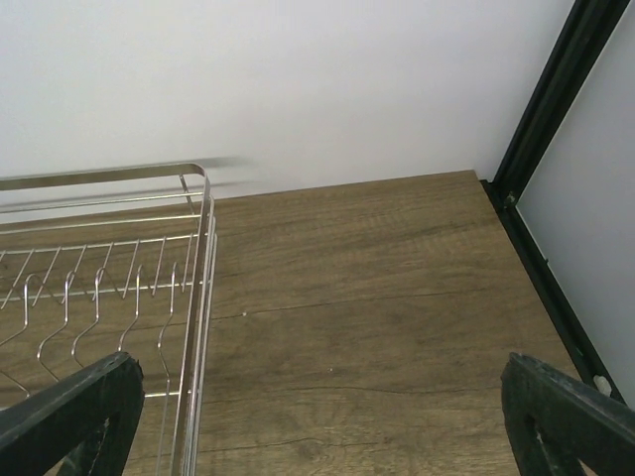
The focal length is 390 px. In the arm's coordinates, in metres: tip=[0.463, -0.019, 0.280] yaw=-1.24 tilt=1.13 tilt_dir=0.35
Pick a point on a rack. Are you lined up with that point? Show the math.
Rack: at (106, 277)
Spot straight below the gripper: below the image
Offset right in the image ~ -0.249 m
Offset up in the image ~ 0.204 m
Image right, in the arm's axes = (cos(yaw), sin(yaw)) = (cos(-1.24), sin(-1.24)) = (0.325, -0.946)
Image up, in the arm's axes = (-sin(yaw), cos(yaw)) = (0.946, 0.325)
Move = offset right * image right + offset up * image up = -0.249 * (0.325, -0.946) + 0.204 * (0.946, 0.325) = (0.112, 0.302) m
New position = tip + move = (0.463, -0.019) + (0.112, 0.302) = (0.575, 0.283) m
Distance to move = sqrt(0.112**2 + 0.302**2) = 0.322 m
Lined up (within 0.02 m)? 0.322 >= 0.02, so no
